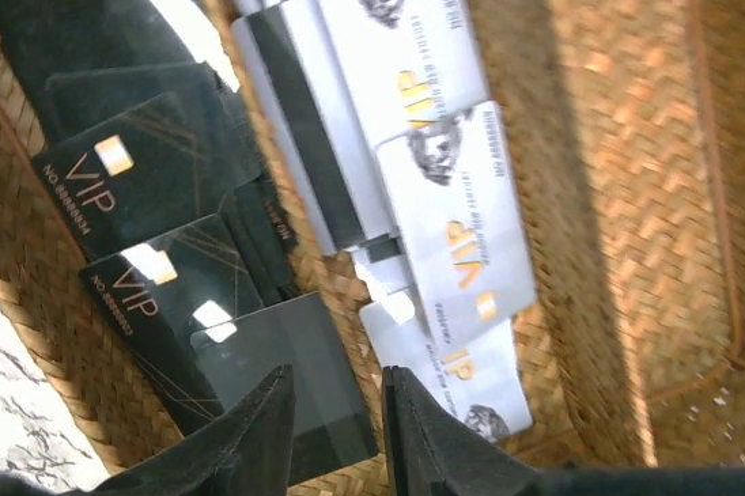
How far forward of the tool tip is the black card near [182, 283], along the tool axis?
About 5 centimeters.

How far to go forward till I'm level with the tan woven rectangular tray near [645, 93]?
About 11 centimeters.

remaining TCP advance to the dark card near [294, 332]?
About 4 centimeters.

what's the side-to-side gap from the fingers to the credit card near [447, 175]
Right: 4 centimeters.

Determine the left-right offset of the tan woven rectangular tray near [645, 93] from the fingertips.
Right: 11 centimeters.

